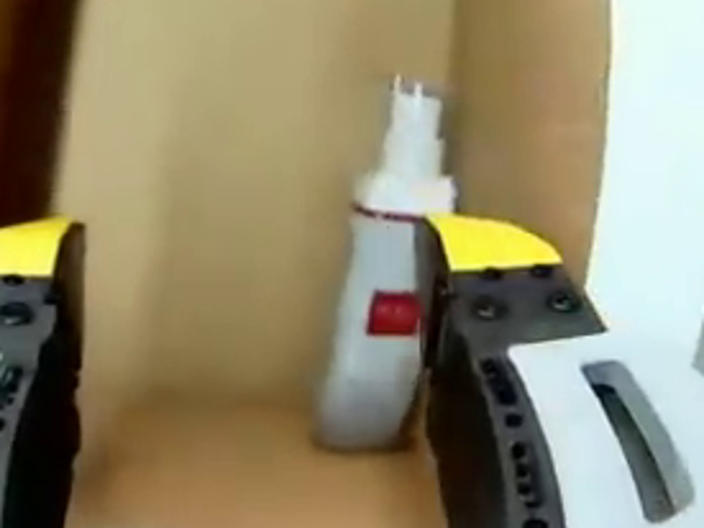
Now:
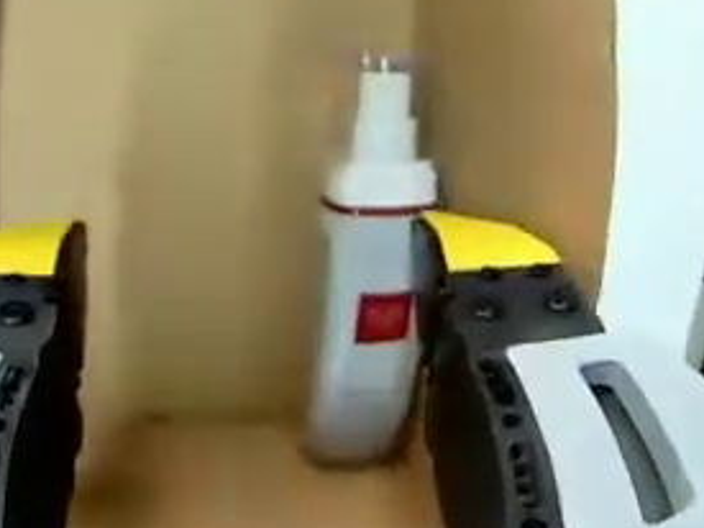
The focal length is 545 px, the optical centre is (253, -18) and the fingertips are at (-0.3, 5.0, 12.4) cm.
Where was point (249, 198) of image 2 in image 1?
[285, 200]
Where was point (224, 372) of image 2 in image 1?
[247, 359]
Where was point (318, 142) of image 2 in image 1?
[351, 153]
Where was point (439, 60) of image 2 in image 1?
[467, 89]
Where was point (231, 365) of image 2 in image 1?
[254, 353]
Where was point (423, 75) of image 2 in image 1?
[454, 102]
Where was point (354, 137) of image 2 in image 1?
[384, 150]
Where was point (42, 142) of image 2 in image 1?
[105, 141]
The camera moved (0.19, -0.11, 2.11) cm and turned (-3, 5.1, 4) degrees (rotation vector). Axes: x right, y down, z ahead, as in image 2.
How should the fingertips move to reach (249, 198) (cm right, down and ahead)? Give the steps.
Match in image 1: (285, 200)
Lens distortion: small
With the camera's turn undone = (285, 200) rotated by (3, -5.1, -4) degrees = (250, 166)
Parallax in y = 166 - 198 = -32 px
Pixels from centre = 166 - (-18) = 184 px
Depth = (focal length * move down - pixels from centre * move ahead) / parallax = (545 * (-0.11) - 184 * 2.11) / (-32) = (-59.95 - 388.24) / (-32) = -448.19 / (-32) = 14.0 cm
Right of the camera: about -0.1 cm
Down from the camera: about 5.9 cm
From the fingertips = (right, down, depth) - fingertips = (-0.1, 5.9, 14.0) - (-0.3, 5.0, 12.4) = (0.2, 0.9, 1.6) cm
Between the fingers? no
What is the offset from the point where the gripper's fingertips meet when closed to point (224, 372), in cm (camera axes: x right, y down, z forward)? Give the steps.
Match in image 1: (247, 359)
Lens distortion: too large to triangulate
Estimated depth: about 13.8 cm
Right of the camera: about -0.9 cm
Down from the camera: about 12.2 cm
From the fingertips = (right, down, depth) - fingertips = (-0.9, 12.2, 13.8) - (-0.3, 5.0, 12.4) = (-0.6, 7.2, 1.4) cm
Between the fingers? no
